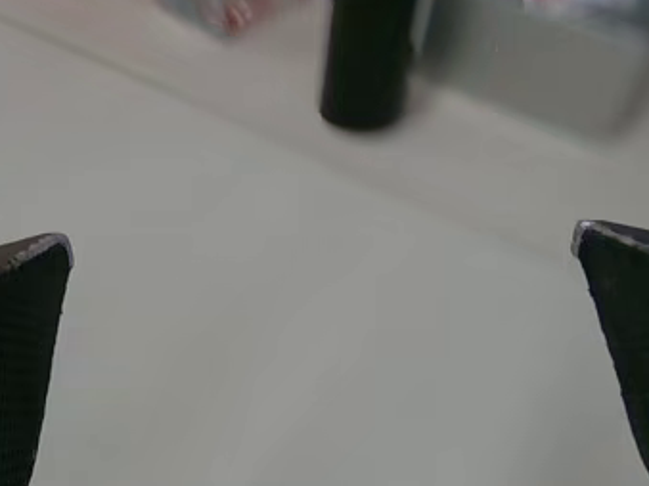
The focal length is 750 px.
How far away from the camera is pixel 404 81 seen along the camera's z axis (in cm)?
32.7

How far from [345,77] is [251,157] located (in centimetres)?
5.2

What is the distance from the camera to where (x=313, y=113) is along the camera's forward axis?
341mm

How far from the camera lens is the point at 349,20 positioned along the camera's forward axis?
0.971 feet

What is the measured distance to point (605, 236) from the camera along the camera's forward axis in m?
0.099

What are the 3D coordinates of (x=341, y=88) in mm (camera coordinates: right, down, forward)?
(7, -66, 318)

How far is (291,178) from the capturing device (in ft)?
1.014

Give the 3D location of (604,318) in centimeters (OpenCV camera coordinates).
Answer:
(3.6, 1.0, 10.2)

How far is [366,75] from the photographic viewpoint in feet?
1.027

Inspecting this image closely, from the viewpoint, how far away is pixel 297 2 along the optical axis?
0.409 meters

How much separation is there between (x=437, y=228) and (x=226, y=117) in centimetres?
10.6

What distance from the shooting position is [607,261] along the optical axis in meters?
0.098

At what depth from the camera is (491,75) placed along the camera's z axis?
1.102ft

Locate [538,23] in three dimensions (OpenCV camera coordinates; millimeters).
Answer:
(88, -91, 314)

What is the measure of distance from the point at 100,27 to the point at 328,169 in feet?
0.500
